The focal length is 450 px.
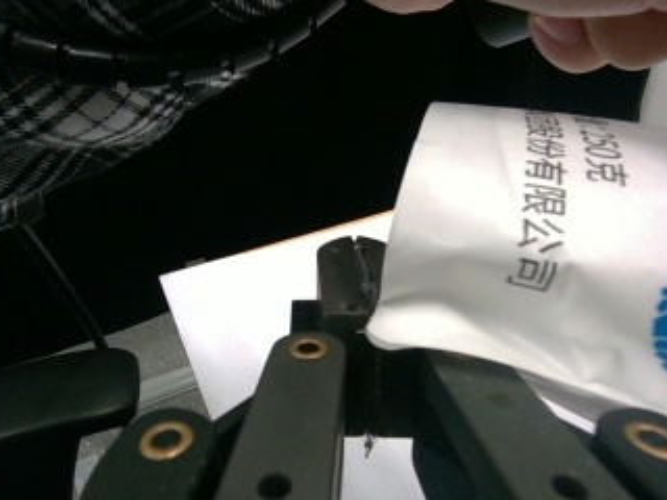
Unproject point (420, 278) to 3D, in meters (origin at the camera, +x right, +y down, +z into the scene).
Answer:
(0.015, 0.005, 0.079)

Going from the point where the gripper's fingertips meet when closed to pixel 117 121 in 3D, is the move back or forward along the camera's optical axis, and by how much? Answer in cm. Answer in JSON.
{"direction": "forward", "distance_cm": 5.8}

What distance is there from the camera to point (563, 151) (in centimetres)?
8.6

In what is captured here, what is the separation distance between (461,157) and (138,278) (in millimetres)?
1017

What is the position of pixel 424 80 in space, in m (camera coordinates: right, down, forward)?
(0.186, -0.350, 0.939)

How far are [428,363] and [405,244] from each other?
0.020m

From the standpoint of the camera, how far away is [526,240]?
7.5cm

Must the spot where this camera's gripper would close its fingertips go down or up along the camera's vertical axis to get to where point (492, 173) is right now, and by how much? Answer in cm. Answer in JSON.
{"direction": "up", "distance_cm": 2.0}

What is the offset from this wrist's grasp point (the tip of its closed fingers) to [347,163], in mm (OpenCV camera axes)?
(24, -191, 859)

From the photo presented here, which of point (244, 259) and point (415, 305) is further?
point (244, 259)

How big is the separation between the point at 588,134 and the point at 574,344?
4.2cm

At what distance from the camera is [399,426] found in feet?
0.287

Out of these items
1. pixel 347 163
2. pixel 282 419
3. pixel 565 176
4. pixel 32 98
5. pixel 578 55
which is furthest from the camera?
pixel 347 163

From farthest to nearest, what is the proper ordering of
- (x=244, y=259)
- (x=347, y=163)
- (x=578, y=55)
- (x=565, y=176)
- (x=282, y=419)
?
(x=347, y=163)
(x=244, y=259)
(x=578, y=55)
(x=565, y=176)
(x=282, y=419)

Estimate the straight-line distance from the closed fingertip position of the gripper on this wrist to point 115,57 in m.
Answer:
0.110

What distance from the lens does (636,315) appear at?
0.073m

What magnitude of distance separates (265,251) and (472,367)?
0.386 meters

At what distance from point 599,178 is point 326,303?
54mm

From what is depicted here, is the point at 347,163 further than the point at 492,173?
Yes

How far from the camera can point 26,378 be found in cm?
37.0

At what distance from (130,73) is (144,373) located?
46.28 inches

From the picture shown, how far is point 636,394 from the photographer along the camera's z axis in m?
0.074

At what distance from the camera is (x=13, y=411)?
340 millimetres

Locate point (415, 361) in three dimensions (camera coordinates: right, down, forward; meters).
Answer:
(0.015, 0.020, 0.083)

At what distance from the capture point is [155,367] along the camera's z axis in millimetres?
1187

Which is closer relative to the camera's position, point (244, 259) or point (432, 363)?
point (432, 363)

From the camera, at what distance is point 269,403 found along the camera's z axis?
64mm
